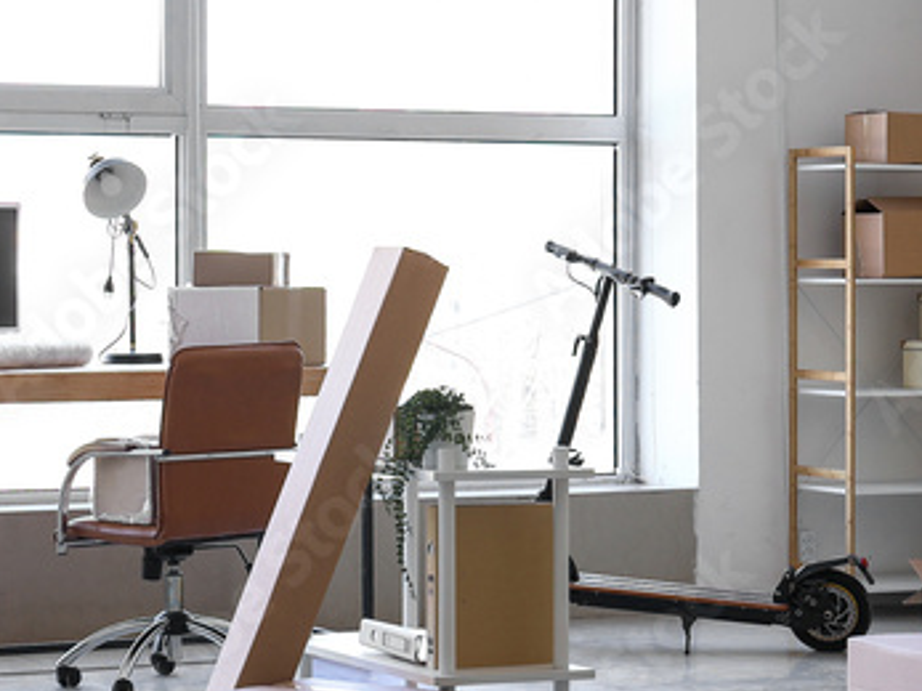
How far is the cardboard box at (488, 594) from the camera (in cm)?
484.0
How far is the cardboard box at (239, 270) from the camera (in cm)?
702.7
